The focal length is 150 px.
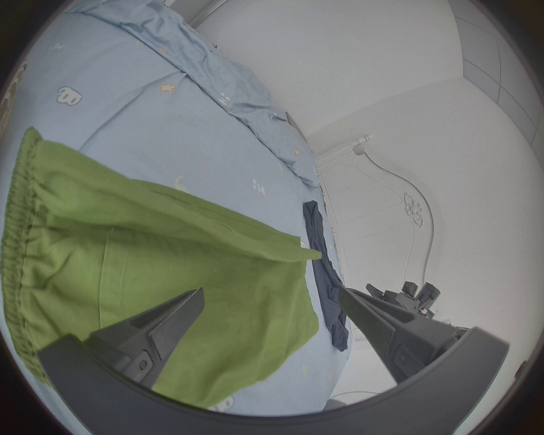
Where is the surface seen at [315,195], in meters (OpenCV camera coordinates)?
(0.259, -0.132, 0.853)

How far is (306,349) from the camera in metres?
0.29

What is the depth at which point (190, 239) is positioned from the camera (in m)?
0.15

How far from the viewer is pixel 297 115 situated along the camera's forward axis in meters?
1.34

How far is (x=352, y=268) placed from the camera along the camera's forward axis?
0.81 metres

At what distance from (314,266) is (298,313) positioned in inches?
9.94

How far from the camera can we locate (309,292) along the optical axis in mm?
397

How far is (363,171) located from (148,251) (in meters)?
1.22

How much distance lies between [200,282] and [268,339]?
11.0 cm

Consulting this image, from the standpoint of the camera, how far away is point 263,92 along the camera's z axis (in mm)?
512

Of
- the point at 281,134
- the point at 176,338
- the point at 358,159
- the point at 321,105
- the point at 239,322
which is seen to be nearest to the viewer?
the point at 176,338

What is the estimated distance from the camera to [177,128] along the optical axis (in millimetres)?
201

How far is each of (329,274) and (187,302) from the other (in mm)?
579

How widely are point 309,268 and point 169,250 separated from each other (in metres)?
0.42

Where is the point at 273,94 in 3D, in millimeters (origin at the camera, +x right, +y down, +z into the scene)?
(17, -1141, 1117)

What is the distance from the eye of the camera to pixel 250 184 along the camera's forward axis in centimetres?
33.2

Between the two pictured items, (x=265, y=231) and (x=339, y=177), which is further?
(x=339, y=177)

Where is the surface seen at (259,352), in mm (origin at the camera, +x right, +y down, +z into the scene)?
(-14, 154, 131)

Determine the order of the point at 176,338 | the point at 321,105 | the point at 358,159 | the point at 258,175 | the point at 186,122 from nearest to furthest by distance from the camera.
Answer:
the point at 176,338
the point at 186,122
the point at 258,175
the point at 358,159
the point at 321,105

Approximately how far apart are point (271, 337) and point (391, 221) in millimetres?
945

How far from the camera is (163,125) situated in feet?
0.59

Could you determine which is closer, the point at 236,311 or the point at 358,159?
the point at 236,311

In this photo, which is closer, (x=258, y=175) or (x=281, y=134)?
(x=258, y=175)
